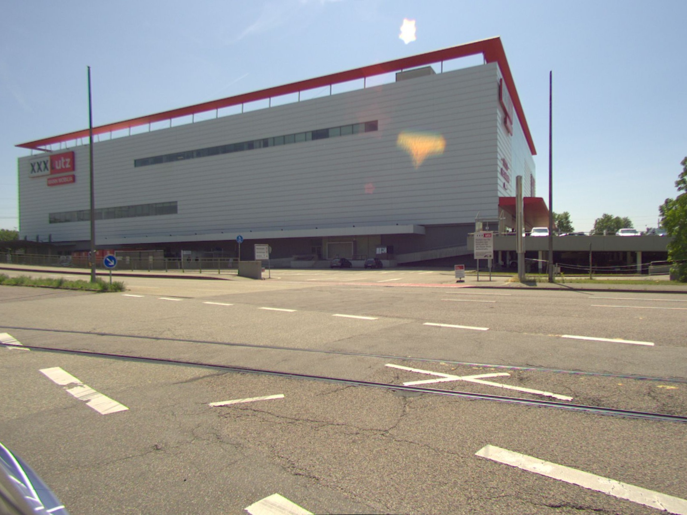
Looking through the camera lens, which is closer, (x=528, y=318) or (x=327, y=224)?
(x=528, y=318)

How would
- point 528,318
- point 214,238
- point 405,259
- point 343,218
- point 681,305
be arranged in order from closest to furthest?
point 528,318 → point 681,305 → point 405,259 → point 343,218 → point 214,238

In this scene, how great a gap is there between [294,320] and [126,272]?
34.3 meters

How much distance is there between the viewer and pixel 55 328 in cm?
1026

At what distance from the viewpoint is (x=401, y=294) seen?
1627 cm

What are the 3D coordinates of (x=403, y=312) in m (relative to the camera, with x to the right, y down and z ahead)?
(1.57, 1.38, 11.04)

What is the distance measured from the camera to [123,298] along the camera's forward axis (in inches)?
663

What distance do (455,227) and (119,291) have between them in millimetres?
48815

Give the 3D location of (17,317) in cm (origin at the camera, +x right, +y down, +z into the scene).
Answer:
(-922, 165, 1254)

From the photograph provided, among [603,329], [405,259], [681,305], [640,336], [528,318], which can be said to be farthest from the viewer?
[405,259]

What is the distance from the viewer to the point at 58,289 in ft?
76.4

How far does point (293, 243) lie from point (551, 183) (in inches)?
2190

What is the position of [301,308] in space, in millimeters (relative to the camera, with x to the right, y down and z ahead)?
(-1183, 1428, 12329)

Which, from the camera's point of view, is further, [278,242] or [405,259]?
[278,242]

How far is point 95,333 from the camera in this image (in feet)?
30.1

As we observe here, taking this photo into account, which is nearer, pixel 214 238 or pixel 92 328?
pixel 92 328

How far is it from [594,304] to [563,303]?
0.83m

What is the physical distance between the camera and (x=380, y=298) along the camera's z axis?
14320mm

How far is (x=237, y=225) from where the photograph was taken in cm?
7950

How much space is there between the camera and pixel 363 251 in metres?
68.0

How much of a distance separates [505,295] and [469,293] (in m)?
1.35

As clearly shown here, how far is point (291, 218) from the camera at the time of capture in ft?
242

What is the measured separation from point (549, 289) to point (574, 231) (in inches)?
866
